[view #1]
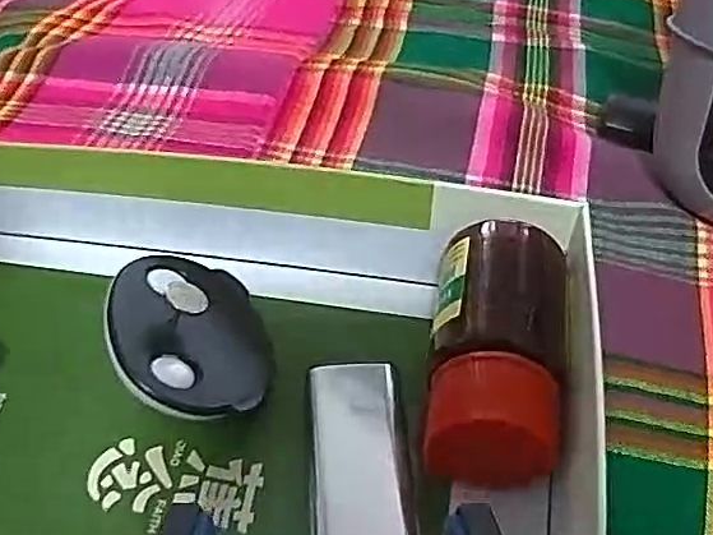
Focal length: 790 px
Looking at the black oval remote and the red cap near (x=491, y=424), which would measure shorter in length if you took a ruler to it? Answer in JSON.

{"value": "red cap"}

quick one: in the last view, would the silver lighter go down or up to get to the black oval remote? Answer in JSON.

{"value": "up"}

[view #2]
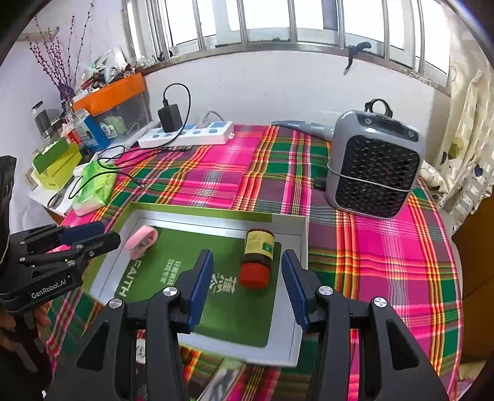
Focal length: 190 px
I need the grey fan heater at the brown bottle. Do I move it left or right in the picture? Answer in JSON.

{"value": "left"}

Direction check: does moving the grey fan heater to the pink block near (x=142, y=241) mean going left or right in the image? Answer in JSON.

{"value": "left"}

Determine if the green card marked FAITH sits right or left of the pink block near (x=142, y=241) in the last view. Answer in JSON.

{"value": "right"}

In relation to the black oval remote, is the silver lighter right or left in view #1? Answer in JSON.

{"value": "right"}

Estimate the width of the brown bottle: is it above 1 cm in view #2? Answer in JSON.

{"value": true}

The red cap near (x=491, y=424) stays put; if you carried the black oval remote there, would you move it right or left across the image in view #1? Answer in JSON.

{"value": "right"}

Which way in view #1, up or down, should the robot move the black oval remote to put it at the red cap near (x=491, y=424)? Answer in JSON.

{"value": "down"}

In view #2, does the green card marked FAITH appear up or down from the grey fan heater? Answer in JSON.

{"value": "down"}

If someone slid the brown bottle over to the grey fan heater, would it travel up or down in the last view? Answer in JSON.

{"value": "up"}

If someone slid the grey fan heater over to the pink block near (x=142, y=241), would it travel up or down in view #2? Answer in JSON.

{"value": "down"}

